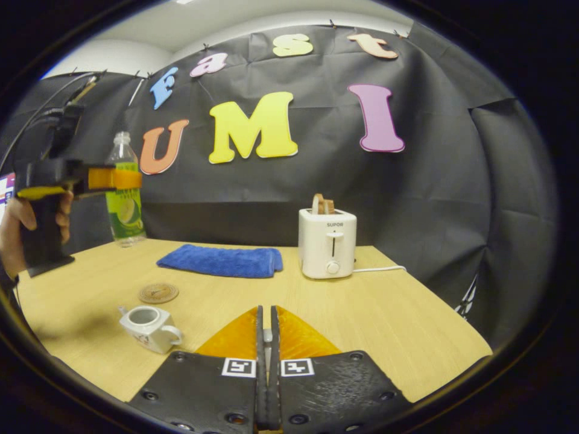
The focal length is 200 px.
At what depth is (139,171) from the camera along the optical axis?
2.446 ft

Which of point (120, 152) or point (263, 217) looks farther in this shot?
point (263, 217)

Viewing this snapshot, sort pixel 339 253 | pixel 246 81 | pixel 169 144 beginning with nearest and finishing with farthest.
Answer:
pixel 339 253 < pixel 246 81 < pixel 169 144

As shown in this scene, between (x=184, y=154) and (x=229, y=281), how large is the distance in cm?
64.5

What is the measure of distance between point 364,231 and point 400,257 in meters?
0.173

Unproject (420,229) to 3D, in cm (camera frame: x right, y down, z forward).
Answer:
(45.3, 4.4, 54.7)

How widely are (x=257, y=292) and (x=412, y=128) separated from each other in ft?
2.387

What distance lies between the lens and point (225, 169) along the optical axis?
0.676 meters

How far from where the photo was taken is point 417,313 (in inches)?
9.65

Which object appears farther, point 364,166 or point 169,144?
point 169,144

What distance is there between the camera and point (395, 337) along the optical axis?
199mm

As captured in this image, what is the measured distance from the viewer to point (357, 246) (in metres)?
0.656

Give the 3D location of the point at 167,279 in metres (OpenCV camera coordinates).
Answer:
(-0.301, 0.177, 0.386)

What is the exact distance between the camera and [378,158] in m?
0.548

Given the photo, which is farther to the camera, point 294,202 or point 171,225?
point 171,225

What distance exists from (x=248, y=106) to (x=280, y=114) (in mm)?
148

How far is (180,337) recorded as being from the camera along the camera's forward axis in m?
0.156

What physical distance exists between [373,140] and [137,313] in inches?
28.47

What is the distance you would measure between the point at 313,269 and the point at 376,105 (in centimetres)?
61.9

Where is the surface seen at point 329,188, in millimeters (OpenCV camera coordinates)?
(132, -103, 612)

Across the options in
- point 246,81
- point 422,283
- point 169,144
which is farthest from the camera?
point 169,144

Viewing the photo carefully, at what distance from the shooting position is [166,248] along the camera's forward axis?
2.066ft

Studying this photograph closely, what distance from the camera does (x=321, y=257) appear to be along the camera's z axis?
419 millimetres
